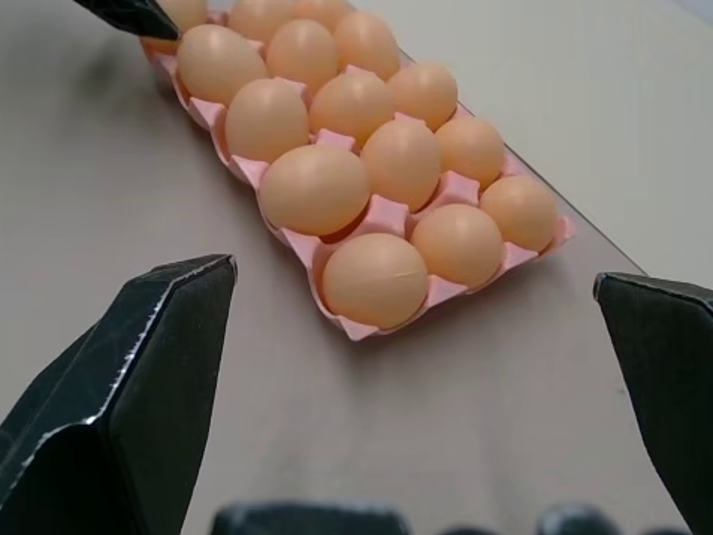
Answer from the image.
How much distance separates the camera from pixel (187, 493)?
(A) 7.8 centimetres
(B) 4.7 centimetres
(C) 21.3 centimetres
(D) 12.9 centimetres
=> A
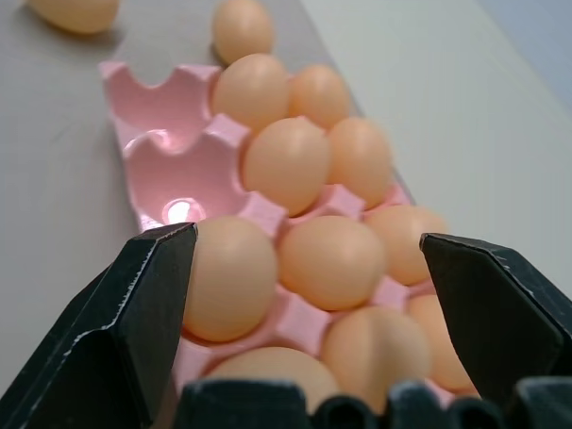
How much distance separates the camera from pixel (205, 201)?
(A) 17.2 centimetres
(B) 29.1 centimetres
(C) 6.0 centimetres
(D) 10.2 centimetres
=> A
